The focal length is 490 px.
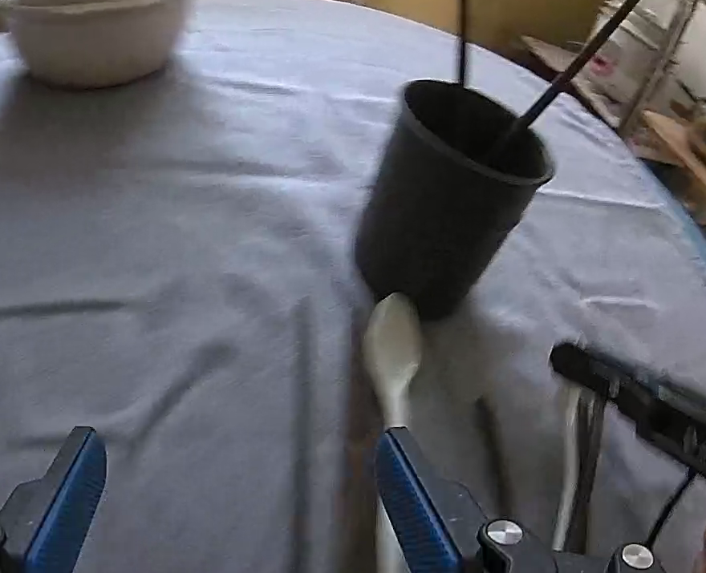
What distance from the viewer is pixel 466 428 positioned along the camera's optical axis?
0.765 ft

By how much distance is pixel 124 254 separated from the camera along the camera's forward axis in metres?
0.238

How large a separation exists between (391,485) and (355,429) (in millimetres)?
111

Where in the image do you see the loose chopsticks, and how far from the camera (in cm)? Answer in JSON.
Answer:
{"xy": [493, 447], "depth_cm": 23.0}

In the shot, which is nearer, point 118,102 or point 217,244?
point 217,244

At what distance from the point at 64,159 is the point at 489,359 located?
287 millimetres

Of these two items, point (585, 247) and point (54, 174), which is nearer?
point (54, 174)

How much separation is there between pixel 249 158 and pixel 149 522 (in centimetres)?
23.4

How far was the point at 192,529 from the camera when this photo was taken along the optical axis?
0.547 feet

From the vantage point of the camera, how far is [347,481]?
19.9cm

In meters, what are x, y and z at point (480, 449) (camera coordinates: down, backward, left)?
(0.077, -0.228, -0.066)

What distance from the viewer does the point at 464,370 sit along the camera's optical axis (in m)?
0.255

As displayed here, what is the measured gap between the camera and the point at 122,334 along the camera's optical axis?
20.9 cm

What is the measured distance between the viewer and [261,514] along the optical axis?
7.07 inches

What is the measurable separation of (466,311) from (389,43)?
1.230 ft

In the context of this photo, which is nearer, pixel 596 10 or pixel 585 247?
pixel 585 247

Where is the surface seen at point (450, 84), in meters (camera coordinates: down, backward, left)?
(-0.104, -0.240, -0.055)

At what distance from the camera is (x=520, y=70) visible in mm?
595
